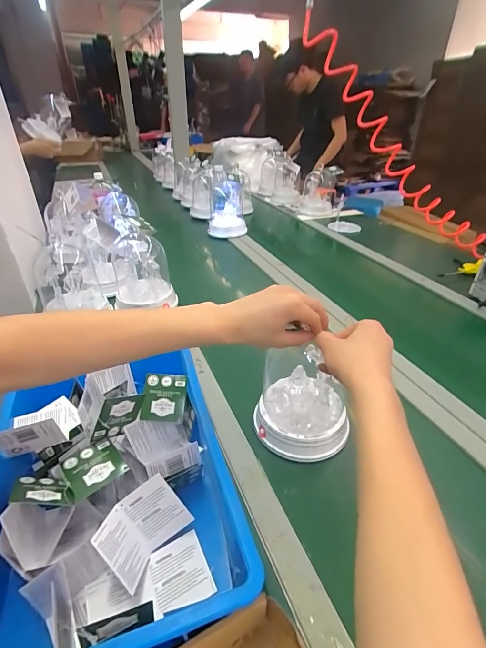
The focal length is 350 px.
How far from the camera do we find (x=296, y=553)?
0.407 metres

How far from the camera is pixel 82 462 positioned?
17.08 inches

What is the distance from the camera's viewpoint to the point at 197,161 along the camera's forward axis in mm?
1639

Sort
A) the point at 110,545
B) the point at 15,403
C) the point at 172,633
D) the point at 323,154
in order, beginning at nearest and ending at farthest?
the point at 172,633 < the point at 110,545 < the point at 15,403 < the point at 323,154

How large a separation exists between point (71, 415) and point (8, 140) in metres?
1.011

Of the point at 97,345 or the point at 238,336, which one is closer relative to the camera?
the point at 97,345

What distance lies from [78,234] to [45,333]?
0.923 metres

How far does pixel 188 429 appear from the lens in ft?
1.778

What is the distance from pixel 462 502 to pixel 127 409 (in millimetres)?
499

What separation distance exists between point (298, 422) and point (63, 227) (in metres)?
1.010

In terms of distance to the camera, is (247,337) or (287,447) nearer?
(247,337)

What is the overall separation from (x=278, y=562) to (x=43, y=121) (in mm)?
1761

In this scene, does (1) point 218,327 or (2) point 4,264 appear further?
(2) point 4,264

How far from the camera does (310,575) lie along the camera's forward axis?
387 millimetres

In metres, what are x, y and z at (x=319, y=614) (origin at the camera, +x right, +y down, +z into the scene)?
(0.079, 0.299, 0.357)

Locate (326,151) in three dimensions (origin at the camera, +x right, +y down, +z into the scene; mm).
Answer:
(549, -1137, 2293)

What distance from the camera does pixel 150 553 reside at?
0.403 metres

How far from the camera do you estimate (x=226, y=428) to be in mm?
582

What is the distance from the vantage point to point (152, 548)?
40.7 cm

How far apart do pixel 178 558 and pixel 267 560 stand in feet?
0.339

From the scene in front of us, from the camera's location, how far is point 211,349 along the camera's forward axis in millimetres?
779

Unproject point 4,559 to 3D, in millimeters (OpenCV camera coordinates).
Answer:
(-247, 244, 360)

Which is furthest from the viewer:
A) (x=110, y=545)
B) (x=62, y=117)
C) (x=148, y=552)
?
(x=62, y=117)
